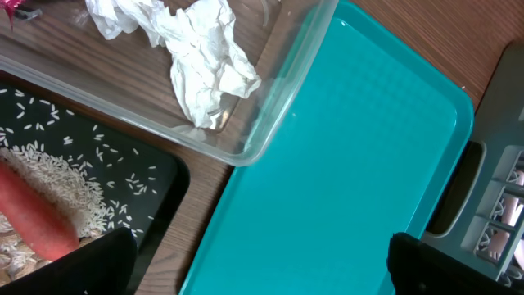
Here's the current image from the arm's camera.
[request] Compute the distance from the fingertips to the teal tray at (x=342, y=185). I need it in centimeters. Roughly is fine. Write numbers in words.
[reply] twenty-seven centimetres
